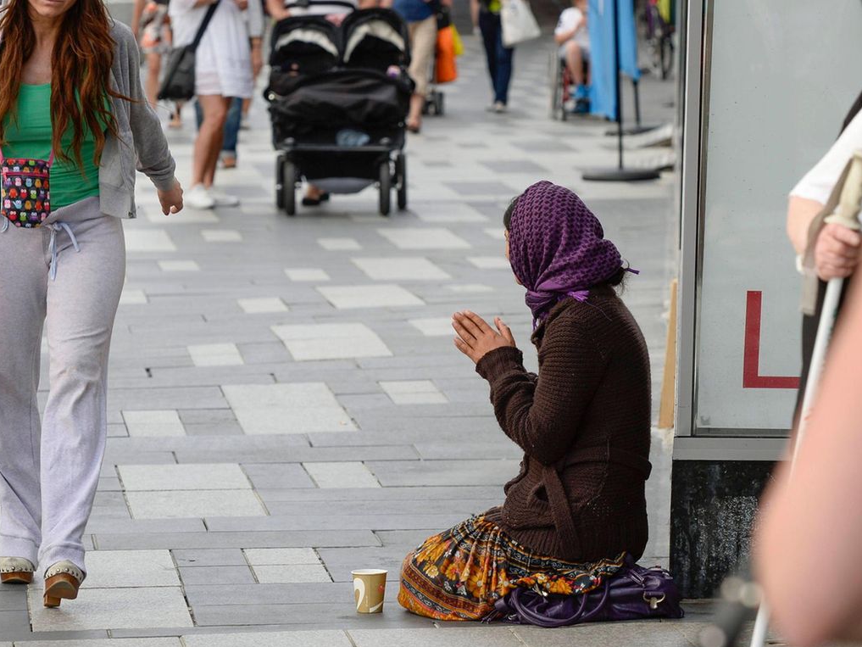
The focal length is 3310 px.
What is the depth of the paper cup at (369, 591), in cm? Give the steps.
Edges: (369, 569), (369, 614)
True size ~ 11.6 cm
Size in pixels = 614 - 569 = 45 px
Depth = focal length * true size / size in pixels = 3310 * 11.6 / 45 = 853.2 cm
